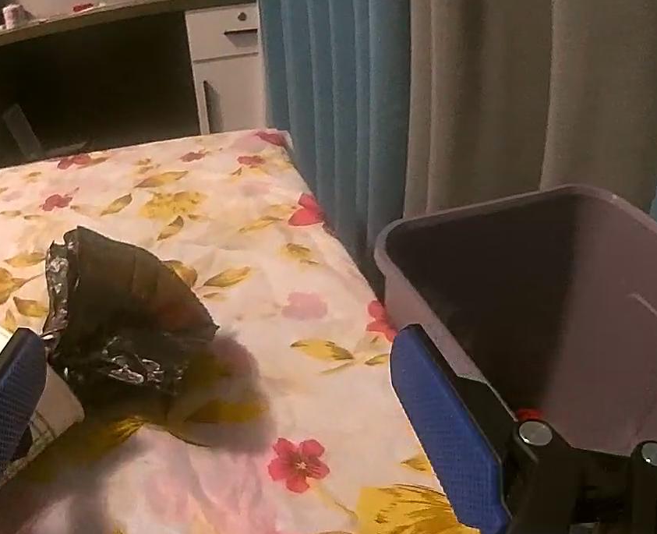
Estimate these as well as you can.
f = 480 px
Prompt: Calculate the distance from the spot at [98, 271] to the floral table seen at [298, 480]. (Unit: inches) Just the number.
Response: 5.5

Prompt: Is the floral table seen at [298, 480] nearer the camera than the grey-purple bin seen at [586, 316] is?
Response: Yes.

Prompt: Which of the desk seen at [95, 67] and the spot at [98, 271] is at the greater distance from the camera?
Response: desk seen at [95, 67]

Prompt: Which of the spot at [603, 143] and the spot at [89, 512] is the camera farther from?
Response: spot at [603, 143]

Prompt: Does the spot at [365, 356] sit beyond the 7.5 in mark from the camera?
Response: Yes.

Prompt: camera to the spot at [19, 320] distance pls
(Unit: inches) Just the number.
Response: 11.3

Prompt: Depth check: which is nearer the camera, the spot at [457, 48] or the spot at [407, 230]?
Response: spot at [407, 230]

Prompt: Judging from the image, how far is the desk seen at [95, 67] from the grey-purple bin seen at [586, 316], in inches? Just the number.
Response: 62.4

